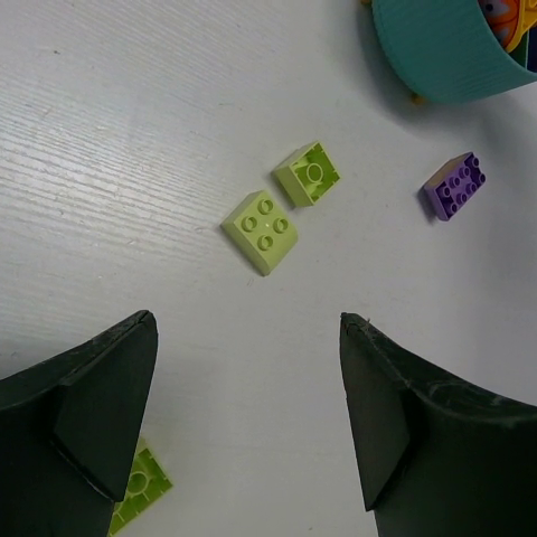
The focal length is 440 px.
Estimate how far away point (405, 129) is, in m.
0.365
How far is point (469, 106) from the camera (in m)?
0.406
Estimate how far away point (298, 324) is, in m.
0.316
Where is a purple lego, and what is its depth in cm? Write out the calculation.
Pixel: (458, 179)
Edges: (440, 169), (469, 198)
Apparent size = sqrt((469 - 440)^2 + (198 - 169)^2) = 41 px
True size ≈ 3.5 cm
Depth = focal length * true size / apparent size = 440 * 3.5 / 41 = 37.6 cm
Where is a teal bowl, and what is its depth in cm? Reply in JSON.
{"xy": [441, 47], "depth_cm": 29.0}
